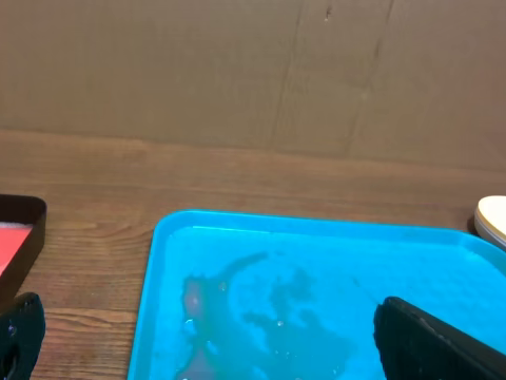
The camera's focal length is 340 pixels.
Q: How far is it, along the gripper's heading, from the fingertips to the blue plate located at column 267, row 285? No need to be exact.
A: Counting only the direction the gripper points, the blue plate is ahead of the jaw tips by 7 inches.
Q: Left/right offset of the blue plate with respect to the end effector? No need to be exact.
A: For the fingers to line up with the blue plate, the hand should shift 2 inches right.
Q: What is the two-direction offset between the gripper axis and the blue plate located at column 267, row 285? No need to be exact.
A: To center the blue plate located at column 267, row 285 on the tool axis, the gripper moves 2 inches right and 6 inches down.
